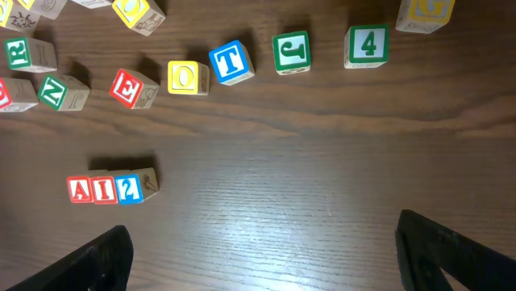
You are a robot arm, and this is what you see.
Question: How far must the arm move sideways so the gripper is aligned with the wooden cube at pixel (135, 89)? Round it. Use a full sentence.
Answer: The TCP must translate sideways to align with the wooden cube at pixel (135, 89), by 0.12 m to the left.

Question: Must the jaws be moved left so they line up with the block at pixel (230, 59)?
Answer: yes

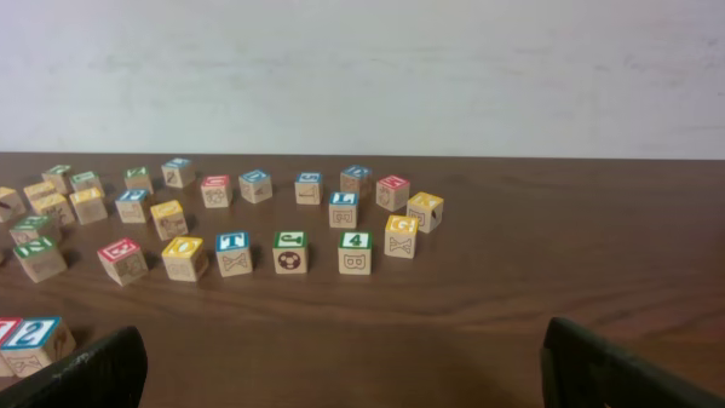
Question: How far must the arm move sideways so the gripper is aligned with the block at pixel (40, 343)? Round it. Use a full sentence.
Answer: The TCP must translate sideways to align with the block at pixel (40, 343), by 0.21 m to the left.

Question: Must the jaws be moved left so they line up with the wooden cube at pixel (40, 258)?
Answer: yes

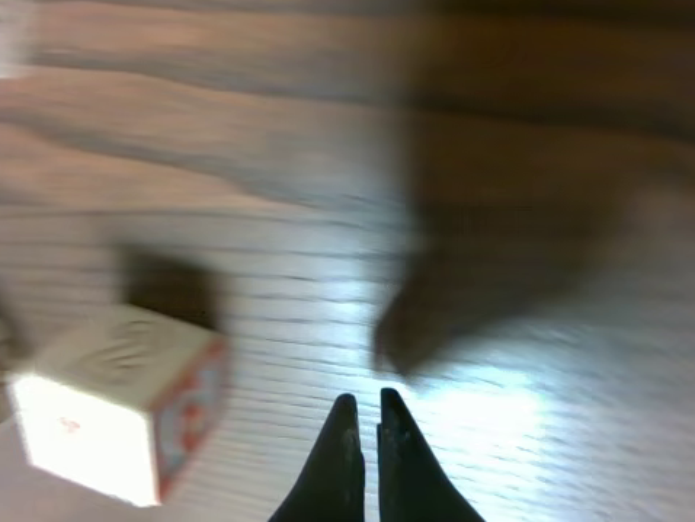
Question: How far must the arm move sideways so the gripper is aligned with the cube at pixel (118, 391)? Round it. Use a full sentence.
Answer: The TCP must translate sideways to align with the cube at pixel (118, 391), by 0.05 m to the left.

